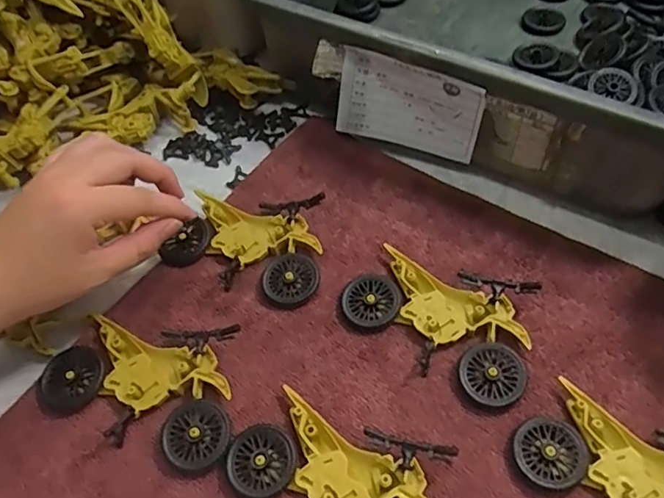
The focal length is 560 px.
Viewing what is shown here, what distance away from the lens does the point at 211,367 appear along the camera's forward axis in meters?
0.329

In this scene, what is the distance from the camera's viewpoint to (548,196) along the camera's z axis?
410mm

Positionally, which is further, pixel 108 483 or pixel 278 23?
pixel 278 23

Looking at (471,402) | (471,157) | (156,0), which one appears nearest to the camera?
(471,402)

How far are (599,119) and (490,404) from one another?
7.19 inches

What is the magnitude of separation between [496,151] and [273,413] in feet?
0.786

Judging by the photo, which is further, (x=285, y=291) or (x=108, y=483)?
(x=285, y=291)

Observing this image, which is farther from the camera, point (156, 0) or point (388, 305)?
point (156, 0)

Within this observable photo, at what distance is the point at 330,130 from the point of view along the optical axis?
1.456 ft

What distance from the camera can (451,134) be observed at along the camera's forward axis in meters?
0.407

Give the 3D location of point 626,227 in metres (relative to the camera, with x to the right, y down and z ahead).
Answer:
(0.209, -0.015, 0.394)

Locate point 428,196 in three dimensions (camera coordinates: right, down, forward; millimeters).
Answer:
(71, -39, 408)

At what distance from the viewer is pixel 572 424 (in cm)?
30.2

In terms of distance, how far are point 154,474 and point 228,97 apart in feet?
1.023

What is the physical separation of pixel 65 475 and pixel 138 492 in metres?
0.044

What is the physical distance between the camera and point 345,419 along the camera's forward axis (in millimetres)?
317

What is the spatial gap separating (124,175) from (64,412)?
5.67 inches

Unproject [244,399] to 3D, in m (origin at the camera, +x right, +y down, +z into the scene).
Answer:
(-0.051, 0.088, 0.326)

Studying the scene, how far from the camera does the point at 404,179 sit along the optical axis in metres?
0.421

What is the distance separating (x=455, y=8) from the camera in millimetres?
543

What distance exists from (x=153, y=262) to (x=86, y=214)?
94 mm

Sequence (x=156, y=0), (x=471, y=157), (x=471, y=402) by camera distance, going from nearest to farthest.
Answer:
1. (x=471, y=402)
2. (x=471, y=157)
3. (x=156, y=0)

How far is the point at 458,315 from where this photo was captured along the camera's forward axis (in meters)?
0.342
